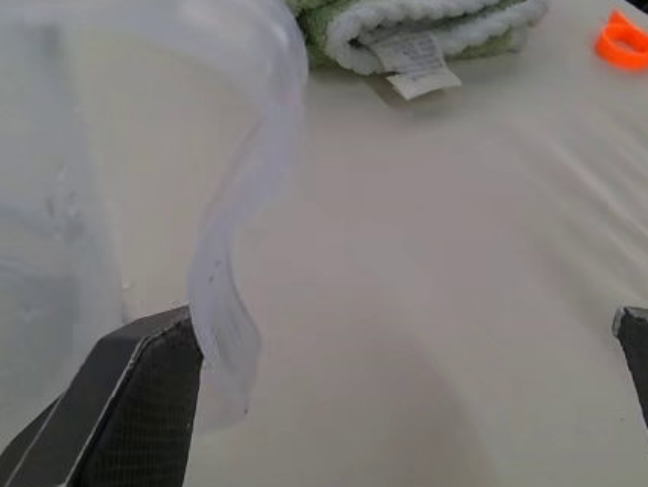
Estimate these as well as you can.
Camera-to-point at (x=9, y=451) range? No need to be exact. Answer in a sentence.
I'd estimate 6 centimetres.
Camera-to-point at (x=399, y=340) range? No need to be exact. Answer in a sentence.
I'd estimate 15 centimetres.
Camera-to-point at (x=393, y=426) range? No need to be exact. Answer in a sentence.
I'd estimate 13 centimetres.
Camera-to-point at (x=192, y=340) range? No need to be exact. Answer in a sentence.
I'd estimate 9 centimetres.
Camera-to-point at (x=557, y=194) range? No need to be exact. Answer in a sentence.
I'd estimate 21 centimetres.
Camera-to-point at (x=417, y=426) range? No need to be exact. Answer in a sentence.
I'd estimate 13 centimetres.
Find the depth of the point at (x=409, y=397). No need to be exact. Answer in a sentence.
It's about 14 centimetres away.
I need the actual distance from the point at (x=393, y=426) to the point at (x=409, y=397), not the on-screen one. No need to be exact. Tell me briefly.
roughly 1 centimetre
